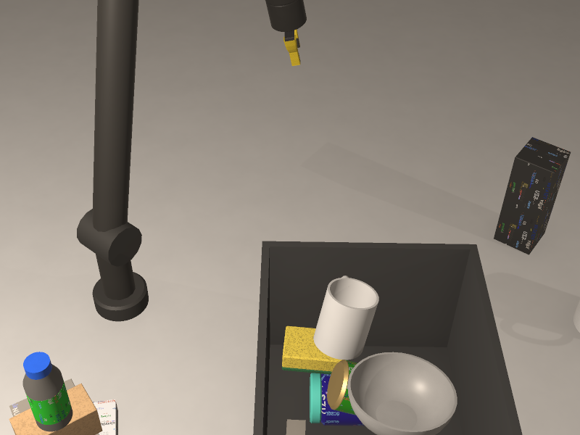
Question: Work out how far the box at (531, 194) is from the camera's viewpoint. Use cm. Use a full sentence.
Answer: In camera coordinates, the box at (531, 194) has a depth of 132.2 centimeters.

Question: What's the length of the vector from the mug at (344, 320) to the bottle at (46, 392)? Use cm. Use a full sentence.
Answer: The estimated distance from the bottle at (46, 392) to the mug at (344, 320) is 37.0 centimeters.

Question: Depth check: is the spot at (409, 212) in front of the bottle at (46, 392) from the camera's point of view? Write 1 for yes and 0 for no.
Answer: 0

